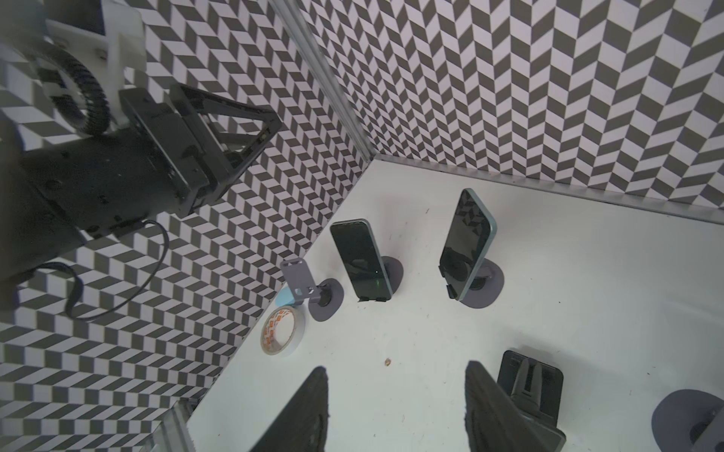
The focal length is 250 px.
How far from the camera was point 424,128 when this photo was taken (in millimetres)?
548

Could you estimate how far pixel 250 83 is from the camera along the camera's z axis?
1.622 ft

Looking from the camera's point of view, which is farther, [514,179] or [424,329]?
[514,179]

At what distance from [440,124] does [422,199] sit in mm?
148

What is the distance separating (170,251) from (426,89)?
56.2cm

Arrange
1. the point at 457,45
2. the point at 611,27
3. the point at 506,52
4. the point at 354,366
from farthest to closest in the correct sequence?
the point at 354,366
the point at 457,45
the point at 506,52
the point at 611,27

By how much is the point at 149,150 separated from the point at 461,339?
40.2cm

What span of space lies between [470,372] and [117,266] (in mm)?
597

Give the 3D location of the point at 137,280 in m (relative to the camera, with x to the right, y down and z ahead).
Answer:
(-0.451, 0.070, 0.449)

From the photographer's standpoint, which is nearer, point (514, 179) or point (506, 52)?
point (506, 52)

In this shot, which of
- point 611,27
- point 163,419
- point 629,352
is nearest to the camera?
point 611,27

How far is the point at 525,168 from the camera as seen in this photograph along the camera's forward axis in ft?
1.57

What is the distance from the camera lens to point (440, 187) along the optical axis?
54.9 centimetres

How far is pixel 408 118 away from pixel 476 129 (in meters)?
0.16

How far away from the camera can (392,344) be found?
0.42m

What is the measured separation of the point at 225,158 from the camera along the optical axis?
193 mm

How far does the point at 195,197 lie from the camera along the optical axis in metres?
0.20

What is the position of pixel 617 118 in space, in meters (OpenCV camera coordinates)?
(0.300, -0.152, 0.333)

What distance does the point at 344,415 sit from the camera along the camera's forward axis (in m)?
0.40

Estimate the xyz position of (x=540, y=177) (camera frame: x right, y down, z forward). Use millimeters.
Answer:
(285, -109, 477)

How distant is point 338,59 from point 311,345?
1.836 feet

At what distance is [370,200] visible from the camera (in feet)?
2.03
